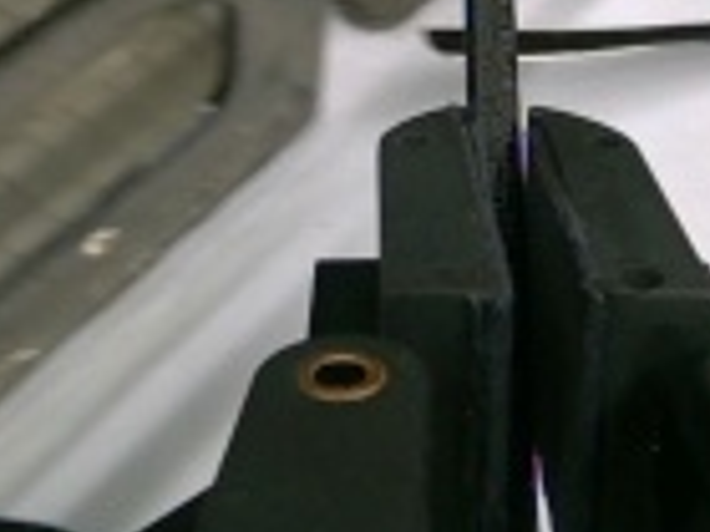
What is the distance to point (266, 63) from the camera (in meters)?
0.20

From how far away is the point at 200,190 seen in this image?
0.21 meters

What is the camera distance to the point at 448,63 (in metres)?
0.25

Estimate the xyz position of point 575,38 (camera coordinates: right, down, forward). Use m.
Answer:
(0.048, -0.049, 0.232)

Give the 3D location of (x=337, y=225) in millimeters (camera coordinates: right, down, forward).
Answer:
(-3, -9, 220)

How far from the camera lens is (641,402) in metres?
0.08

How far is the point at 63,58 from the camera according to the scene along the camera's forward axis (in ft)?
0.47

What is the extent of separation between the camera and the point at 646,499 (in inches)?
3.09

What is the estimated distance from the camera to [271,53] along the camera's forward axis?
19.7 centimetres

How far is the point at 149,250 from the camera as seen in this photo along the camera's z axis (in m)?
0.20

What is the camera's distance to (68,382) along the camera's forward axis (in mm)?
198

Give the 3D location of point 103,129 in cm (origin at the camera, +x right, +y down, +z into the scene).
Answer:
(-3.7, -2.1, 16.5)
